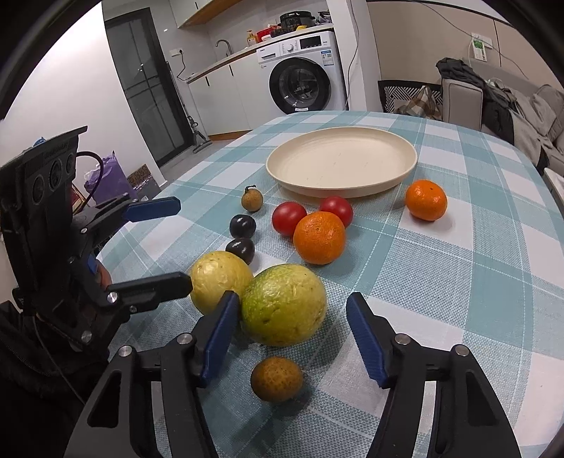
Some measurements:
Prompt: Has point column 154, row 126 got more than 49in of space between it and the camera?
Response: Yes.

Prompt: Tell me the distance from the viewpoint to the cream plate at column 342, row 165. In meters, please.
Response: 0.271

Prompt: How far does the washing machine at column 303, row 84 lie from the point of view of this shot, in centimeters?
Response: 131.3

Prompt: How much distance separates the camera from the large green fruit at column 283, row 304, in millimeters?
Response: 104

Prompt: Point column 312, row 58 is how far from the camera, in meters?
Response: 0.993

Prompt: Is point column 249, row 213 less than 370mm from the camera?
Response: Yes.

